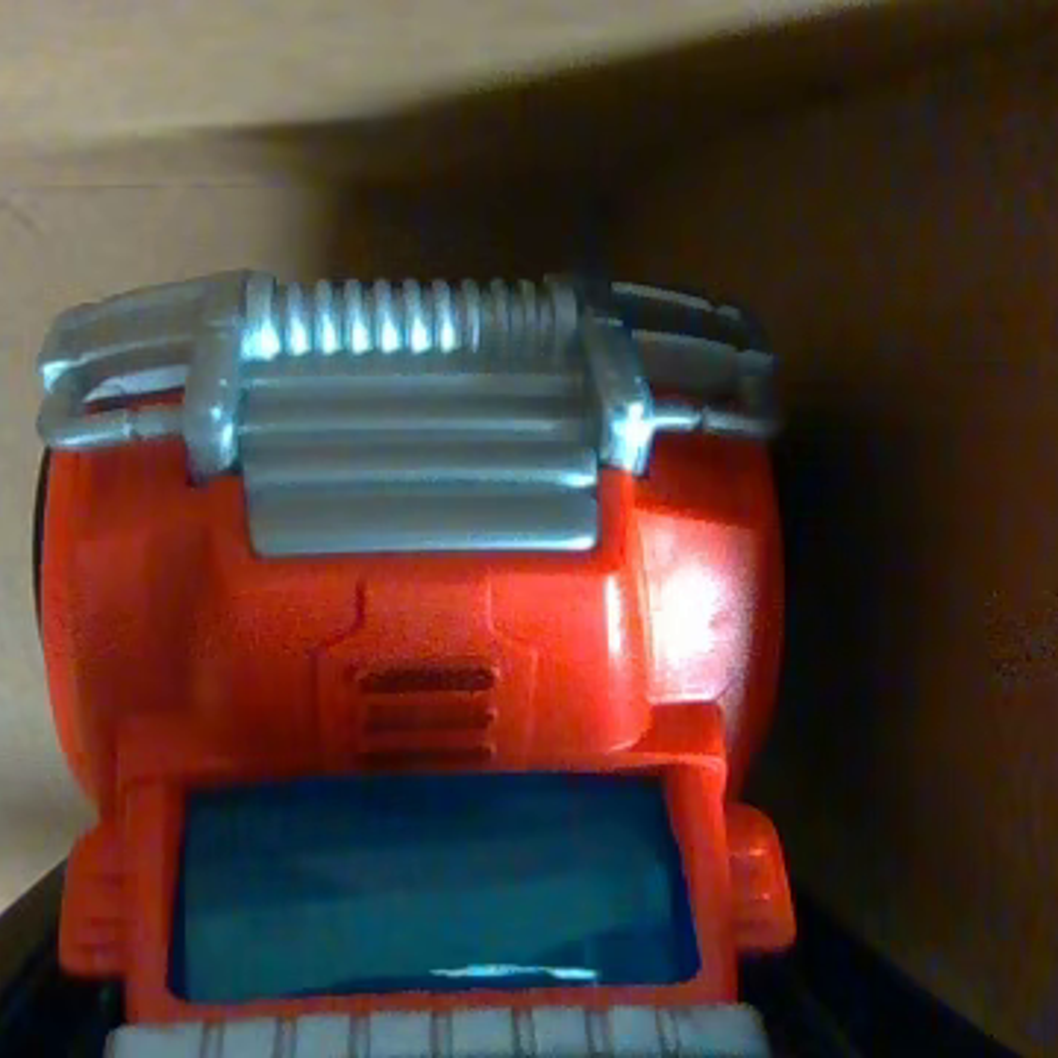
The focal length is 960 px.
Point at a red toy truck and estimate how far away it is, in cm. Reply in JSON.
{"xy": [409, 515], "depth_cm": 6.4}
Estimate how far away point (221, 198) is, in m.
0.129
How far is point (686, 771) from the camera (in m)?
0.066
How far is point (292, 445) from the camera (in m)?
0.065
